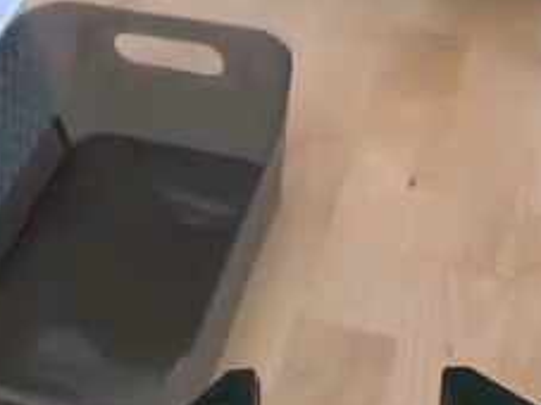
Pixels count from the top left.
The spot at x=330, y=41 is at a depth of 0.472m.
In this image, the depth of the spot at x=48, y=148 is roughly 0.409m.
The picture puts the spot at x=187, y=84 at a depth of 0.391m.
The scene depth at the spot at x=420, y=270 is 0.367m.
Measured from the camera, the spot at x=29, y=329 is 0.357m away.
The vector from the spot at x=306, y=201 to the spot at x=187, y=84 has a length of 0.084m.
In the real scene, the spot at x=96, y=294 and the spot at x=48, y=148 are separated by 0.089m, point to point.
